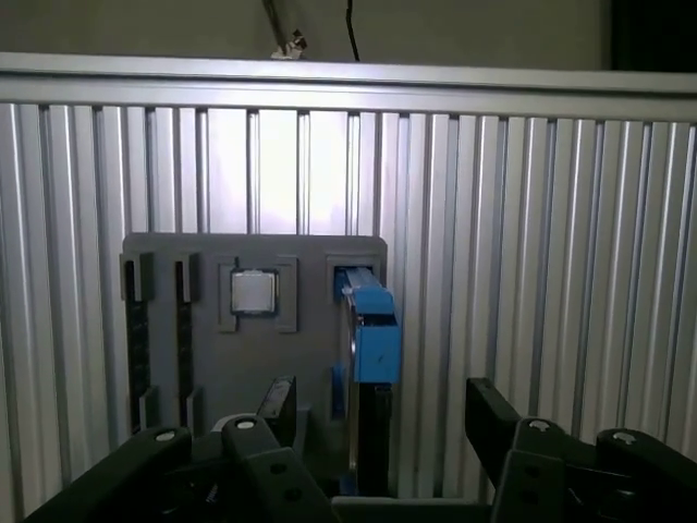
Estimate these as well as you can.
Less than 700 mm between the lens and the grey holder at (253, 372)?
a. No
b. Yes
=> b
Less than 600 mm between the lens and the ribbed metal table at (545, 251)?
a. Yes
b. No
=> a
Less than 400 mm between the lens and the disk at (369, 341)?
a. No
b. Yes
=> b
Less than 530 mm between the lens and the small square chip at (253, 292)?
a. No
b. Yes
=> b
